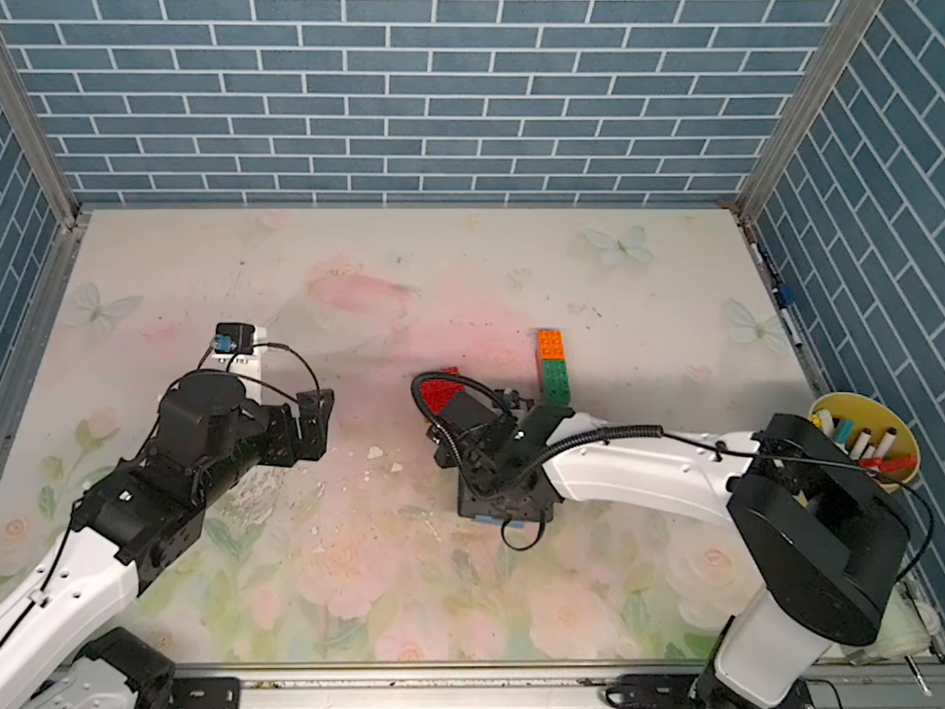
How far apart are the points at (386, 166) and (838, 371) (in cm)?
75.0
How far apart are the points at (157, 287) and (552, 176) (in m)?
0.679
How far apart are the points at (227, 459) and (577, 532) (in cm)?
48.5
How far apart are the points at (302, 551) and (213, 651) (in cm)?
14.2
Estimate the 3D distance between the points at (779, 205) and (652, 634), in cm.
74.6
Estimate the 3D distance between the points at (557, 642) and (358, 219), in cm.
70.3
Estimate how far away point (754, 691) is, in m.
0.625
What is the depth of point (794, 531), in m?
0.469
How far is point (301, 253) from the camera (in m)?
1.171
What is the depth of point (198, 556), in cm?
86.3
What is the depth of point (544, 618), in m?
0.820
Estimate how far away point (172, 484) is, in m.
0.597
